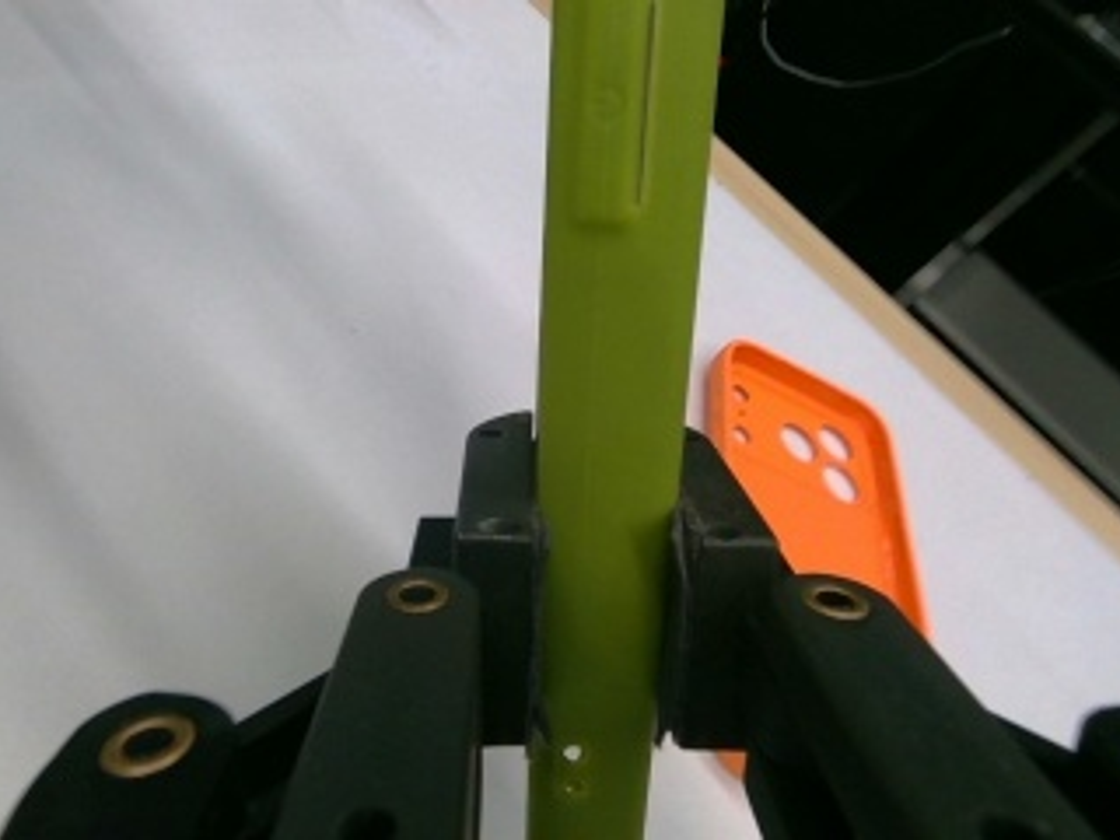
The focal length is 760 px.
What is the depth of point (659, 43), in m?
0.067
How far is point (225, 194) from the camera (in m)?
0.225
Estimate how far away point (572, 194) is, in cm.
7.1
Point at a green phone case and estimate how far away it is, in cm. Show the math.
Position in the image: (624, 351)
Opposite edges: (536, 416), (683, 422)
Size in the image = √((683 - 536)² + (422 - 416)²) = 147 px
True size ≈ 1.5 cm
Depth = focal length × true size / size in the image = 760 × 1.5 / 147 = 7.8 cm
